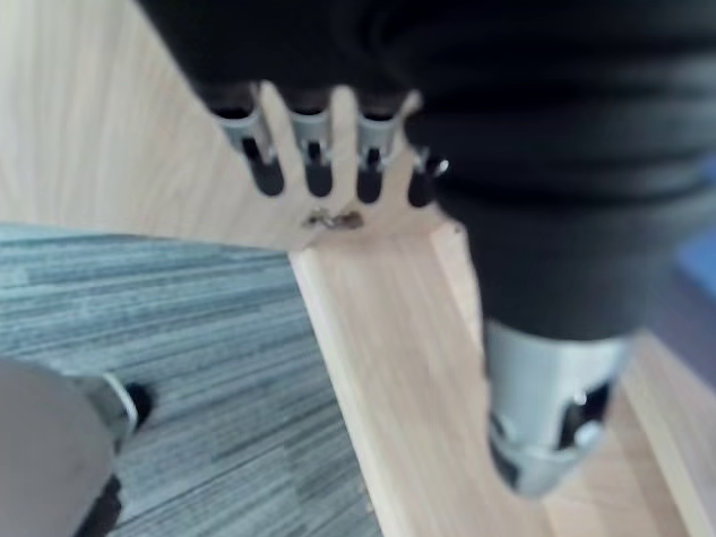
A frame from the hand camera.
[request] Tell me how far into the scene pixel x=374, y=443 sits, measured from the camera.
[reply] 0.547 metres.
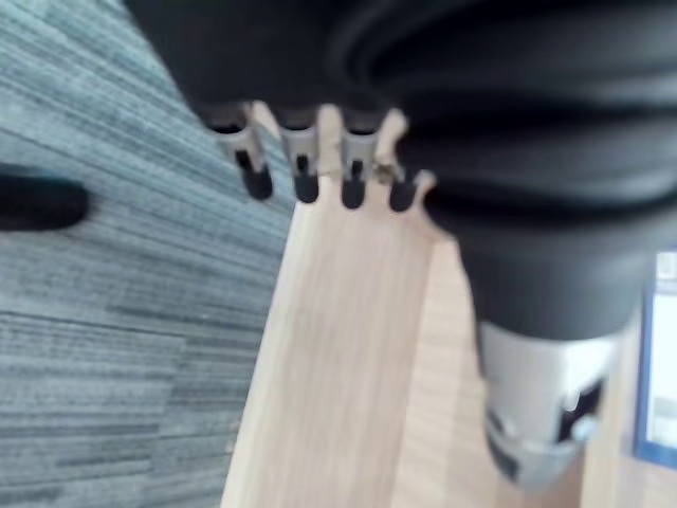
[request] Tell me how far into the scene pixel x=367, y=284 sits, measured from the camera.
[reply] 0.602 metres.
